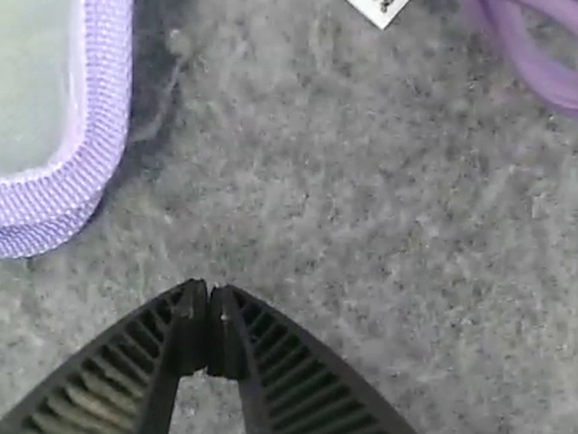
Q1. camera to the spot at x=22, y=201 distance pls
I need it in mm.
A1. Maybe 121 millimeters.

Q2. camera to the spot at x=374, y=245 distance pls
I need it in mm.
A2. Maybe 139 millimeters.

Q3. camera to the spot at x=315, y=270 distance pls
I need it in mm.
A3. Maybe 137 millimeters.

